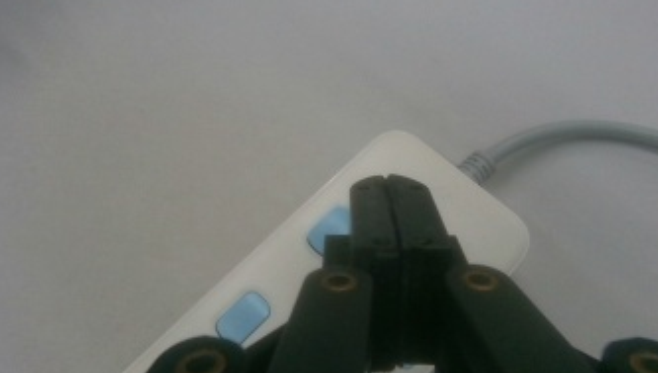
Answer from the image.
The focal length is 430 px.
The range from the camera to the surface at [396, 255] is 77 mm.
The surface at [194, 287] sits 179 mm from the camera.
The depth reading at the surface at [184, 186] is 198 mm.
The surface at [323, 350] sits 56 mm from the camera.
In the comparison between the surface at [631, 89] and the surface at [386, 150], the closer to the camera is the surface at [386, 150].
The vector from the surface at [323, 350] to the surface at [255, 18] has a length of 216 mm.
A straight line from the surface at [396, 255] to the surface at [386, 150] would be 93 mm long.
